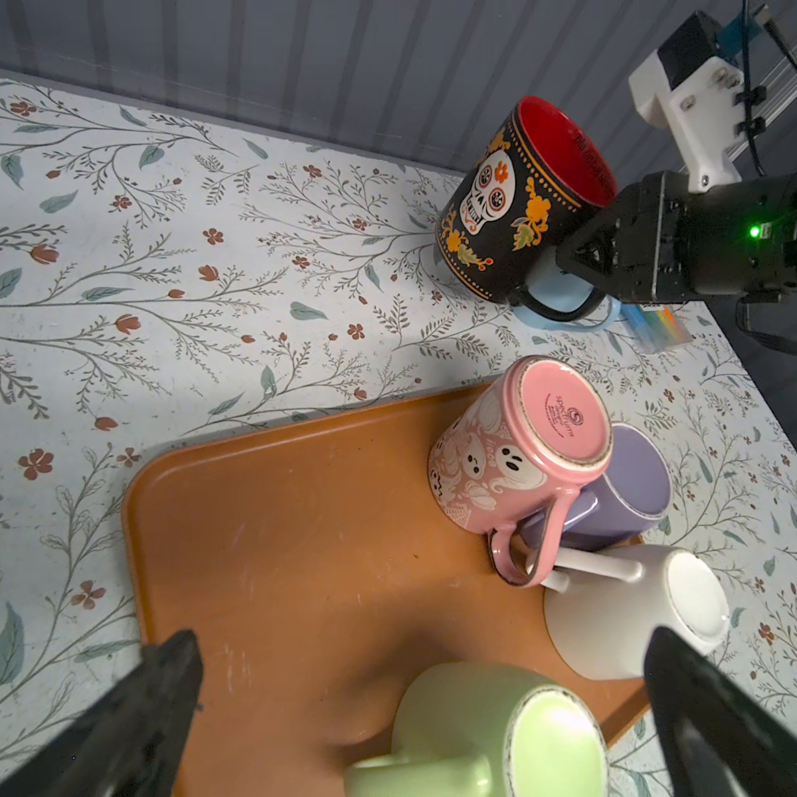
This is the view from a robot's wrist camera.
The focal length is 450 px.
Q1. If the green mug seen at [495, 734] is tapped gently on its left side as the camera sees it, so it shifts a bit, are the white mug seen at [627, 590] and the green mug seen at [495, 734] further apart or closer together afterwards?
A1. closer together

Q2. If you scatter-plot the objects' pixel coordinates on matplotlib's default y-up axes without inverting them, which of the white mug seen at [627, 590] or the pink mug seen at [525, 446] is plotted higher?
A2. the white mug

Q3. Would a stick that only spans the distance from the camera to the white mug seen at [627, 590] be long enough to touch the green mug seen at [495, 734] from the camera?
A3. yes

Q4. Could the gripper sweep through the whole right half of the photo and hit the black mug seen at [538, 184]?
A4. yes

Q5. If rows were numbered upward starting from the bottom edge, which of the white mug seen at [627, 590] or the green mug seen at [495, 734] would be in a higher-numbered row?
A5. the white mug

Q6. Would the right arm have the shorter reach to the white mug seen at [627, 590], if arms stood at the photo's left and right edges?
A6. yes

